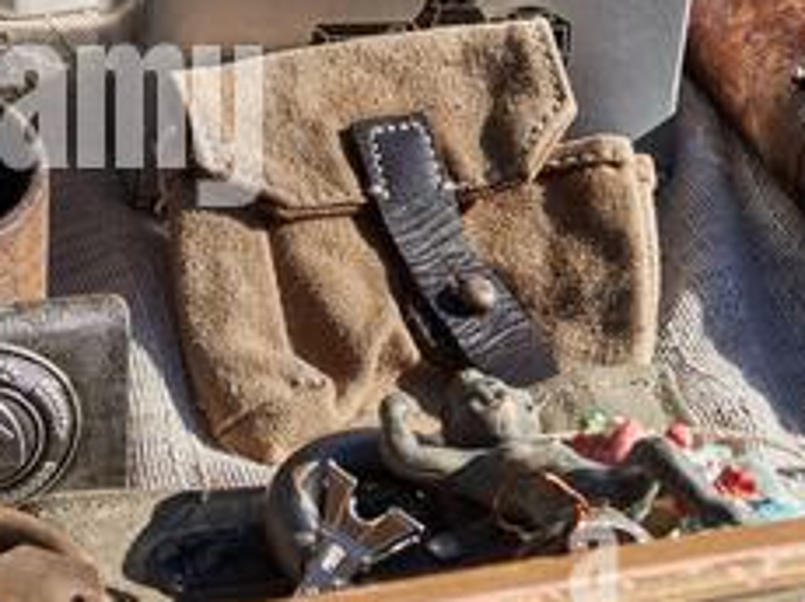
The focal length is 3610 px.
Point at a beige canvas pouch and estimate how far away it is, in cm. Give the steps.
Position in the image: (400, 229)
Endpoints: (176, 271), (652, 183)
Size in pixels = √((652 - 176)² + (271 - 183)²) = 484 px
True size ≈ 10.3 cm
Depth = focal length · true size / size in pixels = 3610 · 10.3 / 484 = 76.8 cm
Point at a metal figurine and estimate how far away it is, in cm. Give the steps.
Position in the image: (540, 467)
Endpoints: (383, 428), (750, 519)
Size in pixels = √((750 - 383)² + (519 - 428)²) = 378 px
True size ≈ 7.0 cm
Depth = focal length · true size / size in pixels = 3610 · 7.0 / 378 = 66.9 cm
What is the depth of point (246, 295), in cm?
76.0
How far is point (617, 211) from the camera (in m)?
0.776
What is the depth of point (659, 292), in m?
0.787
